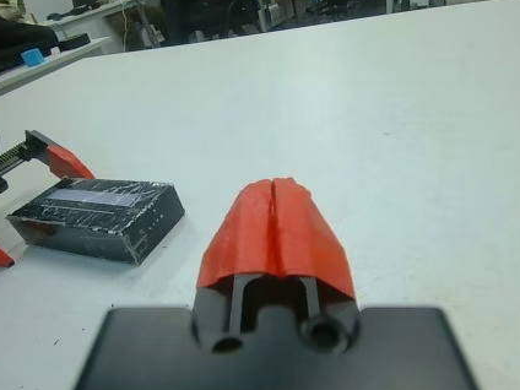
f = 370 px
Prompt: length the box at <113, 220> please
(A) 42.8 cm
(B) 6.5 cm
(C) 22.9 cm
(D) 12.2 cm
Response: D

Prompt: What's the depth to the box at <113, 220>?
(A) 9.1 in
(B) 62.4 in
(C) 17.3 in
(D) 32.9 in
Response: A

